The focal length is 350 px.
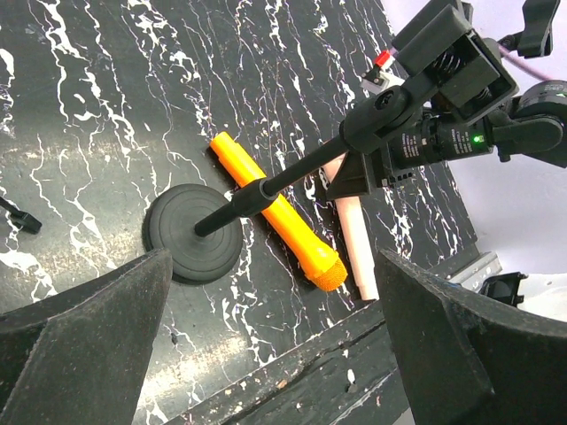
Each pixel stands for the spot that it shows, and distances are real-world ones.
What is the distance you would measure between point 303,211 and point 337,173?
0.226ft

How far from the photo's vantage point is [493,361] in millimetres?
70

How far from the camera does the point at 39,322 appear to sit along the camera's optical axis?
0.230ft

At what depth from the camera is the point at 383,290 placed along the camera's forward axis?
13.9 centimetres

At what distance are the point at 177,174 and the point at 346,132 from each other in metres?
0.253

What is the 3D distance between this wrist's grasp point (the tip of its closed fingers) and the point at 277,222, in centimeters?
26.8

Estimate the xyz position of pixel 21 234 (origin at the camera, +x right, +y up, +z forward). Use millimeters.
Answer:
(-216, -16, 290)

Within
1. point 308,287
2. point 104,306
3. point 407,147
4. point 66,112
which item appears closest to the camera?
point 104,306

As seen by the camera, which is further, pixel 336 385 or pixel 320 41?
pixel 320 41

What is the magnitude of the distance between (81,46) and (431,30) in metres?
0.373

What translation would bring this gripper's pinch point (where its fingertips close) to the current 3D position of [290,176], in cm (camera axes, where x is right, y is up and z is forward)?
(1.1, 4.5, 8.9)

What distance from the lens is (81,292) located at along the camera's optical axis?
93 millimetres

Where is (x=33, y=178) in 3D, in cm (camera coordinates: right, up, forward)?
(-21.7, 3.3, 30.6)

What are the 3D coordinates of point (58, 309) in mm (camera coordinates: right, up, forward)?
(-51, -22, 81)

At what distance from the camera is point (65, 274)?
0.299 meters

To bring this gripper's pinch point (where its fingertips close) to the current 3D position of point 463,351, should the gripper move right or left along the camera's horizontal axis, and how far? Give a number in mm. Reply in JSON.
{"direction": "right", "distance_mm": 46}

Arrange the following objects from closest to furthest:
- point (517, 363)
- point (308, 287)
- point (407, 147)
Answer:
point (517, 363), point (407, 147), point (308, 287)

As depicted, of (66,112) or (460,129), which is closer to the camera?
(66,112)

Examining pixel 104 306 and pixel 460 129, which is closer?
pixel 104 306

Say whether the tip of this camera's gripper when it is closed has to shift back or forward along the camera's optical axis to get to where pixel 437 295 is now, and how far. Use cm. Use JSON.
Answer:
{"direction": "back", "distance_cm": 5.5}

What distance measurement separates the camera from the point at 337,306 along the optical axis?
0.468 meters

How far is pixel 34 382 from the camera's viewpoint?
66 mm

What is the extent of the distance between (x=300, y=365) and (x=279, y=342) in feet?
0.143

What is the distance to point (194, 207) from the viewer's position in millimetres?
367

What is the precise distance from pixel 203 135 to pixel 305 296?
0.236 m

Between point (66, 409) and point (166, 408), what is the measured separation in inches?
10.98

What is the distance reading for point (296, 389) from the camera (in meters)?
0.402
